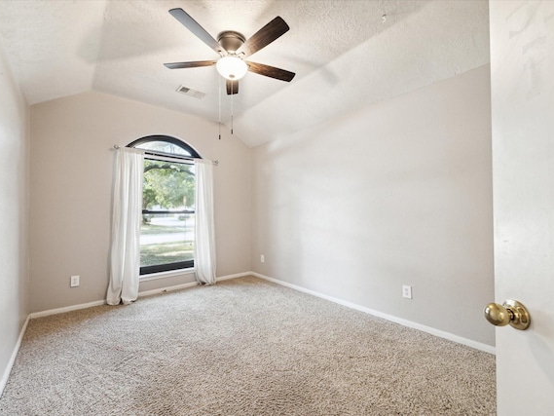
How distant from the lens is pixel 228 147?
429 centimetres

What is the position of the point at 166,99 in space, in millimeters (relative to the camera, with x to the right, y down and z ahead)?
(-1447, -1404, 3334)

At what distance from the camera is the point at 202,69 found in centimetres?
268

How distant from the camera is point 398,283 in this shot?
2671 millimetres

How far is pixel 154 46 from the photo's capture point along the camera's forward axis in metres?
2.26

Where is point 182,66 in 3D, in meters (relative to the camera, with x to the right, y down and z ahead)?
(-0.78, -1.16, 2.12)

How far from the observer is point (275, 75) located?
2254mm

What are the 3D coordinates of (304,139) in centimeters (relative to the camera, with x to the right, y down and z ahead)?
(37, -95, 366)

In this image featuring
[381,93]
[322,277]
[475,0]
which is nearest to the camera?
[475,0]

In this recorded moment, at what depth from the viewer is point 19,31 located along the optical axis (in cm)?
161

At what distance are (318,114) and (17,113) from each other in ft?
9.75

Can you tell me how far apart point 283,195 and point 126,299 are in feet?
8.17

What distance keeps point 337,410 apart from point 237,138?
12.6 ft

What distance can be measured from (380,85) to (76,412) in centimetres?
346

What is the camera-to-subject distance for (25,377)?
1.71m

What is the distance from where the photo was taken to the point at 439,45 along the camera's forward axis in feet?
7.03

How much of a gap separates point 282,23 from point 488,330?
107 inches

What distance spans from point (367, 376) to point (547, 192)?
1.74 metres

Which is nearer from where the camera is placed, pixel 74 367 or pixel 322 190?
pixel 74 367

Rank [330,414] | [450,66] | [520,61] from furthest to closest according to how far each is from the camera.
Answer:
1. [450,66]
2. [330,414]
3. [520,61]

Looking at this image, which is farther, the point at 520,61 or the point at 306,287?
the point at 306,287

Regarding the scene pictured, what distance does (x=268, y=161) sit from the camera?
13.9 ft

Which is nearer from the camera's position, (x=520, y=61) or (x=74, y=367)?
(x=520, y=61)
